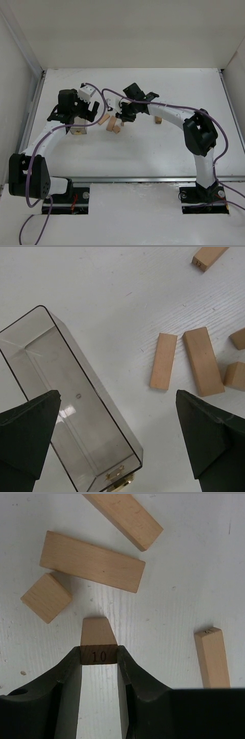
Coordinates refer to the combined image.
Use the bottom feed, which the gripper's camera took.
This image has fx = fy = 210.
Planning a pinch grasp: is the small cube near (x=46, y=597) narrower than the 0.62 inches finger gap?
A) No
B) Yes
A)

